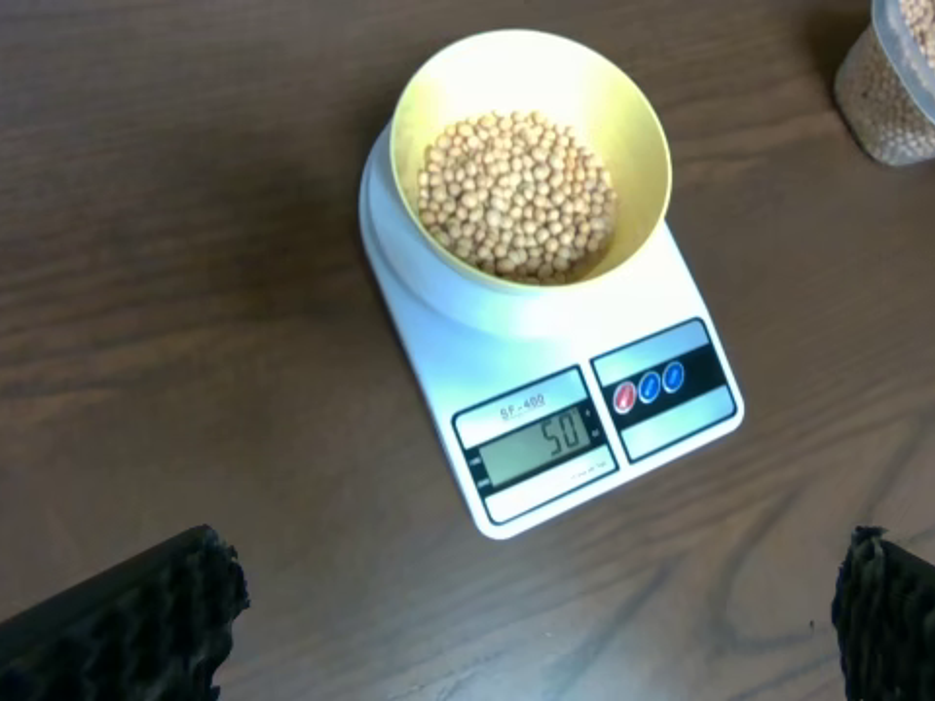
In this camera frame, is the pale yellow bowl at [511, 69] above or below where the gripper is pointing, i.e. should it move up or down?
up
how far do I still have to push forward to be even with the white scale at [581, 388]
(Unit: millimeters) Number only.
198
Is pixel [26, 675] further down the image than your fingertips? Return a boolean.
True
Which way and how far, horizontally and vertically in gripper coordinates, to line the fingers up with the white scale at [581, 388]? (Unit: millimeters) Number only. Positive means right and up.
(18, -79)
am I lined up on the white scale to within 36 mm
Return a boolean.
False
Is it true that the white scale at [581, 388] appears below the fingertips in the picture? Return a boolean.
False
